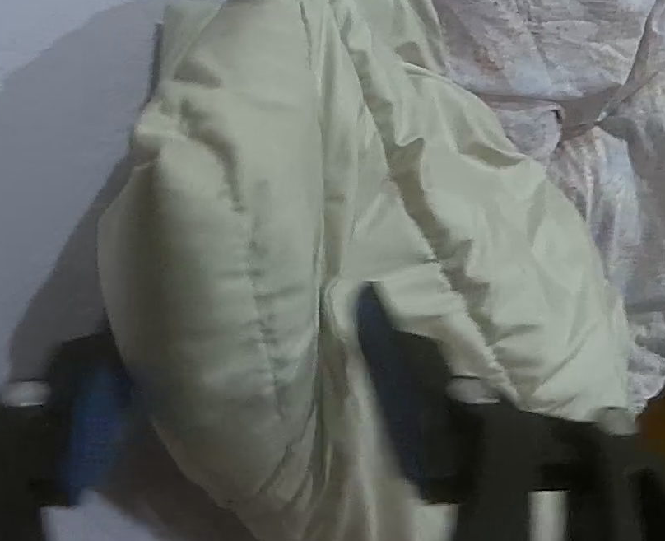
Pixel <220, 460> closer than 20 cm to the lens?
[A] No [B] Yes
B
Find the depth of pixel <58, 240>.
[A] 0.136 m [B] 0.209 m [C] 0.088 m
A
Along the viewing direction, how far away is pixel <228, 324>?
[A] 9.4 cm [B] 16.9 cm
A
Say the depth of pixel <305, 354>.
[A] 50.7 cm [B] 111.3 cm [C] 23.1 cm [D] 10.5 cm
D
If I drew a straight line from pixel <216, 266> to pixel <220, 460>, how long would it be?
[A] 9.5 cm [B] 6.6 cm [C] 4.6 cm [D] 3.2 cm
C
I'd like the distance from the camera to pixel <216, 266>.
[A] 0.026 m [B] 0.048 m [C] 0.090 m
C
